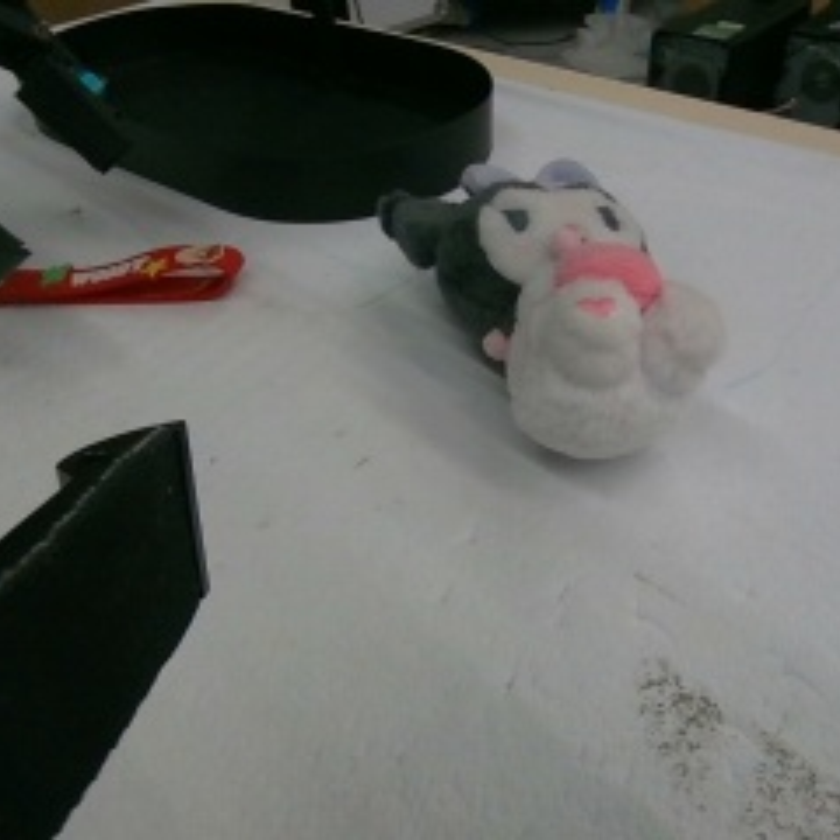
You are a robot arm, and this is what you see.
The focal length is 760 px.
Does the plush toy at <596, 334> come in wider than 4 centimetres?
yes

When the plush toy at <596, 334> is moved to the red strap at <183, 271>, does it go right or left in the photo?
left

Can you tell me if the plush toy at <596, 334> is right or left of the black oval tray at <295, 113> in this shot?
right

